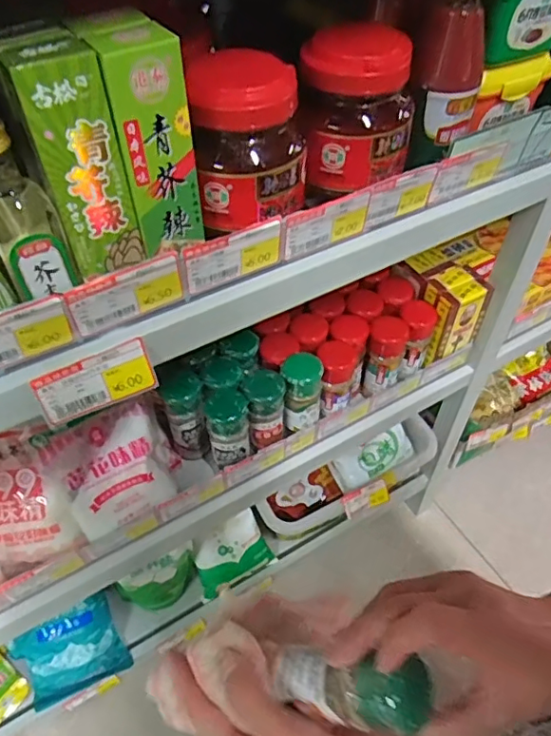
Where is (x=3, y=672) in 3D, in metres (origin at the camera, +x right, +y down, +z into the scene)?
(-0.339, 0.379, 0.695)

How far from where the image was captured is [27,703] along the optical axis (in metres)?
0.69

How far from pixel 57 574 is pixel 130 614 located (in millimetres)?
283

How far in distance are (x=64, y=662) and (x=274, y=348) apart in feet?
1.57

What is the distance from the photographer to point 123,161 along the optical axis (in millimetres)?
288

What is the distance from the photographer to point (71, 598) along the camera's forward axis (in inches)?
20.96

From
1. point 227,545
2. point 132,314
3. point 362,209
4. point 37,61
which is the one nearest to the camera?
point 37,61

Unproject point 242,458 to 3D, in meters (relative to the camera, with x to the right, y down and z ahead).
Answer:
(-0.032, 0.090, 0.553)

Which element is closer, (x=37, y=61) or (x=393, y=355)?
(x=37, y=61)

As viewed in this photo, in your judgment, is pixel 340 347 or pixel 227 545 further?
pixel 227 545

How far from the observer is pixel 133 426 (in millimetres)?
508

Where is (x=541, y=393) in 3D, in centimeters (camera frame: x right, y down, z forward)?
(41.1, 3.9, 86.4)

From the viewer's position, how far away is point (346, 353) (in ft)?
1.87

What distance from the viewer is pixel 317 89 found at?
35.3 centimetres

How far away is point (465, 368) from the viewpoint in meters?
0.69

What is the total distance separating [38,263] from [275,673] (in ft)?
0.87

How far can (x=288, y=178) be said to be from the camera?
0.34 meters

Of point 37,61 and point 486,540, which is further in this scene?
point 486,540

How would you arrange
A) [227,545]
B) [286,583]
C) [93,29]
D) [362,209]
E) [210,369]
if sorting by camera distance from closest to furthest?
1. [93,29]
2. [362,209]
3. [210,369]
4. [227,545]
5. [286,583]

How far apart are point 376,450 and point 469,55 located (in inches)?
21.76

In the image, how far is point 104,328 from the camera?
0.34 meters

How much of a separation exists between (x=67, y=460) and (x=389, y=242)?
0.33 meters

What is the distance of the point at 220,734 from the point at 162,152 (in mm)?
325
